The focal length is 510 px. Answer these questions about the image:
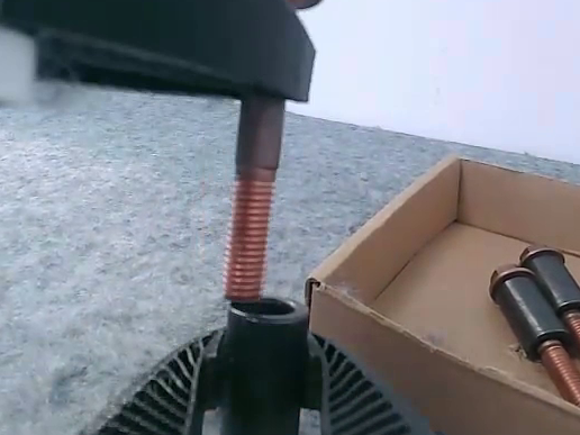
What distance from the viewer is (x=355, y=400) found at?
0.100 metres

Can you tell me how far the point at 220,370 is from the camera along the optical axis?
0.118m

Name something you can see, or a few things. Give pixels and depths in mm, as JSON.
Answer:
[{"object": "black sleeve", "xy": [261, 398], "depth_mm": 114}]

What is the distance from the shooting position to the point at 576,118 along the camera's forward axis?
38.6 cm

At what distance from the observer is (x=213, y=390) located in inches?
4.55

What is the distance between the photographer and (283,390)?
0.376 ft

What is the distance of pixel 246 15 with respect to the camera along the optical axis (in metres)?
0.086

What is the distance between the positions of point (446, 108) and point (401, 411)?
1.217 ft

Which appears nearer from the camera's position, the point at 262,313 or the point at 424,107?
the point at 262,313

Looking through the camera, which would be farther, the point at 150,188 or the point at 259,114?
the point at 150,188

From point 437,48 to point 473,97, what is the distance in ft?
0.157

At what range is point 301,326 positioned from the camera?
0.385 feet

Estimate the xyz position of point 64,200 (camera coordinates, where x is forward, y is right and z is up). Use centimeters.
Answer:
(34.2, -15.2, 1.1)

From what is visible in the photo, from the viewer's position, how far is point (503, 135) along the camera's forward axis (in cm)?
41.8

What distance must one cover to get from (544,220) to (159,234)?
22.1 centimetres

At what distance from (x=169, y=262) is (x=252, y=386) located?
17.7cm

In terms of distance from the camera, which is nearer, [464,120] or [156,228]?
[156,228]

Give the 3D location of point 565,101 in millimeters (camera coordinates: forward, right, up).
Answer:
(383, 203, 85)
